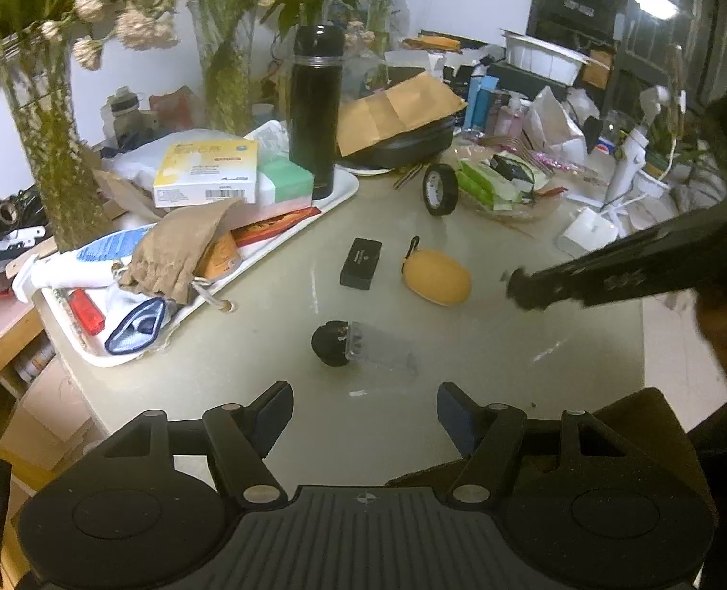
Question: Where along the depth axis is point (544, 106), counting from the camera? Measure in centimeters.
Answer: around 63.4 cm

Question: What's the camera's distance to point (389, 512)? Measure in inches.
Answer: around 2.1 in

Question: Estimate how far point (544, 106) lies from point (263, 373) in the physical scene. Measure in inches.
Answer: around 30.4 in

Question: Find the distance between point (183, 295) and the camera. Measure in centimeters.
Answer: around 27.1 cm

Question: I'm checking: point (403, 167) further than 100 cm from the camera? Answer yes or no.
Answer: no

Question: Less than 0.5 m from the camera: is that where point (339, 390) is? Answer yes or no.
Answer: yes

